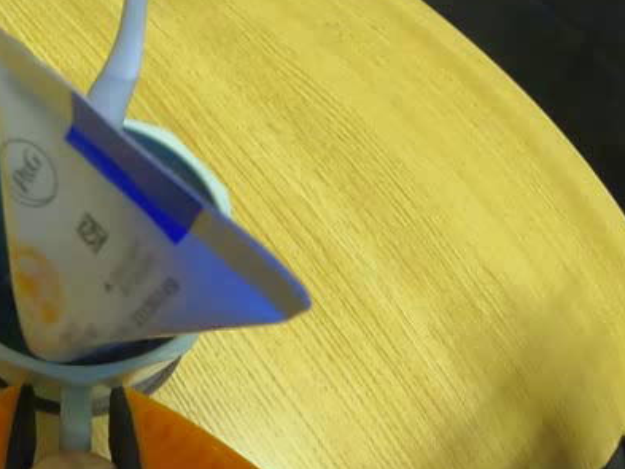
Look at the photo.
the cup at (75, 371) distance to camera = 4 inches
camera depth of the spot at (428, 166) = 14 inches
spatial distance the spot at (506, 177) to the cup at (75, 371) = 15 inches
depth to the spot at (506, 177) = 16 inches
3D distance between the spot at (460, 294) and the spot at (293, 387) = 5 inches
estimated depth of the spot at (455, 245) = 14 inches
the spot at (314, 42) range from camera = 15 inches
